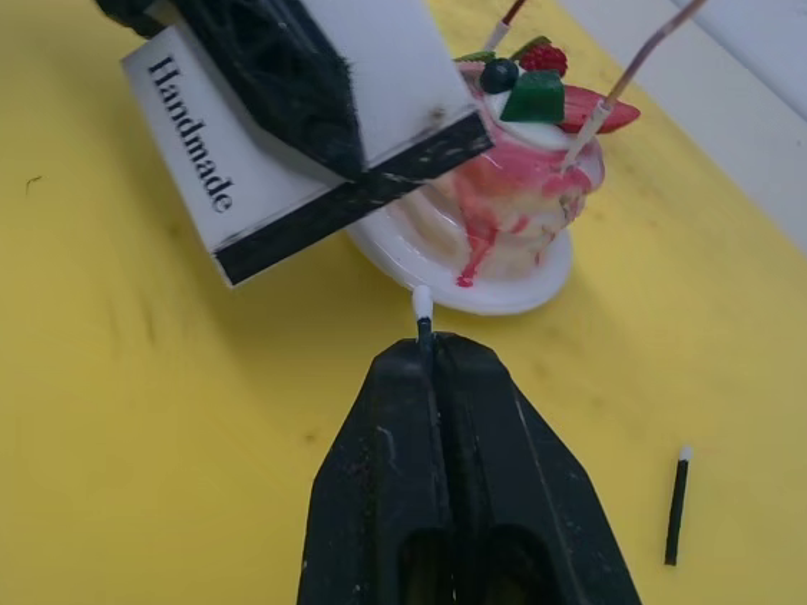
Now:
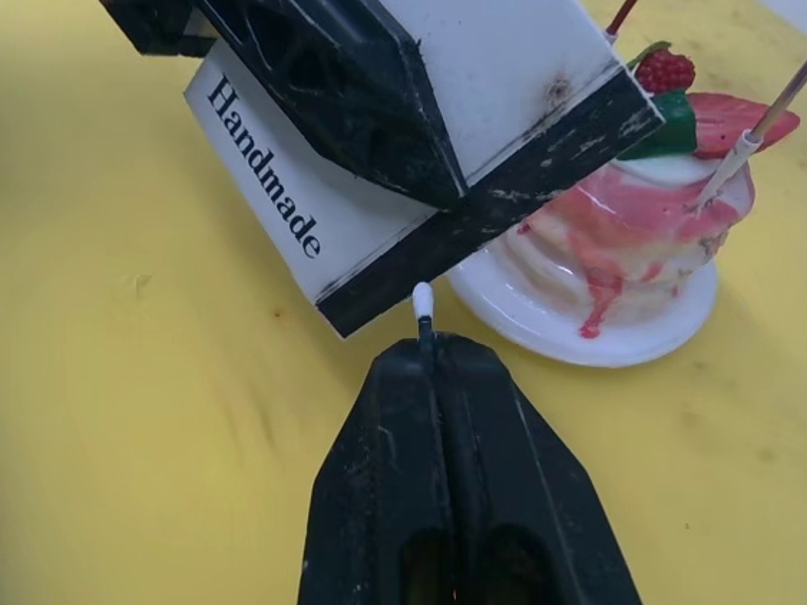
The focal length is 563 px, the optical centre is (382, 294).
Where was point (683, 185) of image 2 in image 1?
[550, 150]
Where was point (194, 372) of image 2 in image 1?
[78, 268]
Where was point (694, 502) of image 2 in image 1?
hidden
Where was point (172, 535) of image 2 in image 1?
[34, 416]
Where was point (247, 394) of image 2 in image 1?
[132, 296]
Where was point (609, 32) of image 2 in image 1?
[503, 22]
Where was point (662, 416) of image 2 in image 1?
[519, 365]
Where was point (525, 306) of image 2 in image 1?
[410, 252]
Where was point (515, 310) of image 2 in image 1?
[401, 255]
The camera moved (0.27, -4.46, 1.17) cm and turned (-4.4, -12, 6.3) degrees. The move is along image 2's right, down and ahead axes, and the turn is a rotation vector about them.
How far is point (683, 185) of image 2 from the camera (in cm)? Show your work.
Match in image 1: (550, 150)
Lens distortion: small
With the camera's turn undone = (550, 150) rotated by (4.4, 12, -6.3) degrees = (673, 61)
Parallax in y = 61 - 185 = -124 px
Pixels from centre = 61 - 294 = -233 px
Depth = (focal length × move down - pixels from centre × move ahead) / parallax = (563 × (-4.46) - (-233) × 1.17) / (-124) = (-2510.98 - (-272.61)) / (-124) = -2238.37 / (-124) = 18.1 cm
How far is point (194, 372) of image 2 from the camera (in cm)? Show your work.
Match in image 1: (78, 268)
Lens distortion: small
With the camera's turn undone = (78, 268) rotated by (4.4, 12, -6.3) degrees = (212, 253)
Parallax in y = 253 - 372 = -119 px
Pixels from centre = 253 - 294 = -41 px
Depth = (focal length × move down - pixels from centre × move ahead) / parallax = (563 × (-4.46) - (-41) × 1.17) / (-119) = (-2510.98 - (-47.97)) / (-119) = -2463.01 / (-119) = 20.7 cm
